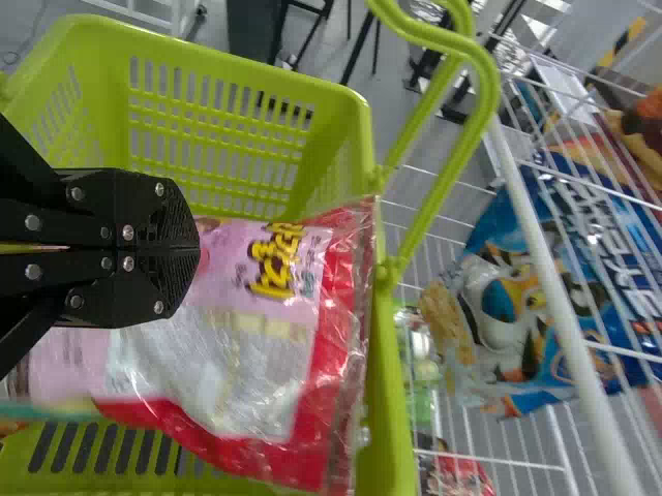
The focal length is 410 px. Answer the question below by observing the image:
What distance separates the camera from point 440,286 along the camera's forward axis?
52.8 cm

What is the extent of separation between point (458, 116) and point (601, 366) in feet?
7.346

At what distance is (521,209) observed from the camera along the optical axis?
286mm

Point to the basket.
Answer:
(243, 93)

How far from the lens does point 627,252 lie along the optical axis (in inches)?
15.05

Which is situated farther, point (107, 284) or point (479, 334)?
point (479, 334)

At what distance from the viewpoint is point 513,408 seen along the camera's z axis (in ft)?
1.522

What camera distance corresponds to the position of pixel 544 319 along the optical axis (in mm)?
408

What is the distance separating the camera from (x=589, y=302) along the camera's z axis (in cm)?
37.4

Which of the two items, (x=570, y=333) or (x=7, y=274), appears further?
(x=570, y=333)

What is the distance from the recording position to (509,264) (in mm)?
458

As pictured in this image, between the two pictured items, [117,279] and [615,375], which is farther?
[615,375]

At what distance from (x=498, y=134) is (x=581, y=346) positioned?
0.616 ft

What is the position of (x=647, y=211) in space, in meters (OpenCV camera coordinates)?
(0.301, -0.033, 0.390)

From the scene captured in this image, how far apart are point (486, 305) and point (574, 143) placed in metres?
0.206

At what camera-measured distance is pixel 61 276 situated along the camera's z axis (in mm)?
106

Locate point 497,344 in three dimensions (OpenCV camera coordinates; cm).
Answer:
(17.5, 10.8, 44.1)

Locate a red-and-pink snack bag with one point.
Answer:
[259, 363]

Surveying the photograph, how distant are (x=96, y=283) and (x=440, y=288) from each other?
0.457 meters
